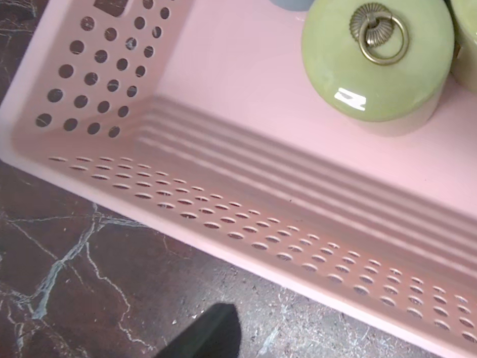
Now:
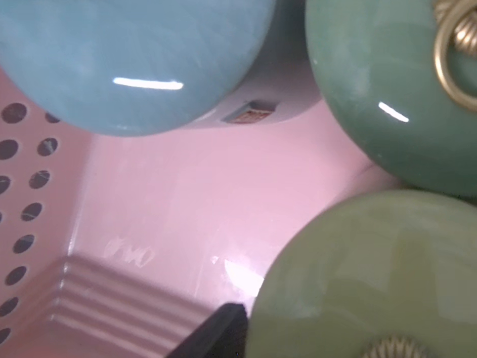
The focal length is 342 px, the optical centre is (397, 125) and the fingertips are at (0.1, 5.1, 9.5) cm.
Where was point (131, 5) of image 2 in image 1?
out of view
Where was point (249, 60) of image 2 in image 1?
out of view
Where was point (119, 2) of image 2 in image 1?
out of view
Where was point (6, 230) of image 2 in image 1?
[135, 56]
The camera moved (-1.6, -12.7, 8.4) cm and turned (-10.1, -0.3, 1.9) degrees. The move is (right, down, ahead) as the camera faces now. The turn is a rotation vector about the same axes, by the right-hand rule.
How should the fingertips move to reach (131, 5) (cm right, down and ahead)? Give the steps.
Match in image 1: out of view, so can't triangulate
Depth by eye ≈ 7.7 cm
Right of the camera ≈ -6.0 cm
Down from the camera ≈ -2.5 cm
Offset = (right, down, depth) - fingertips = (-6.0, -2.5, 7.7) - (0.1, 5.1, 9.5) = (-6.1, -7.6, -1.8) cm
Between the fingers? no
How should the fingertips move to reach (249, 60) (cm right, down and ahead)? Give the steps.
Match in image 1: out of view, so can't triangulate
Depth by eye ≈ 8.5 cm
Right of the camera = (x - centre x) * depth / focal length = (249 - 397) * 8.5 / 342 = -3.7 cm
Down from the camera = (y - centre y) * depth / focal length = (60 - 125) * 8.5 / 342 = -1.6 cm
Offset = (right, down, depth) - fingertips = (-3.7, -1.6, 8.5) - (0.1, 5.1, 9.5) = (-3.8, -6.7, -1.0) cm
Between the fingers? no
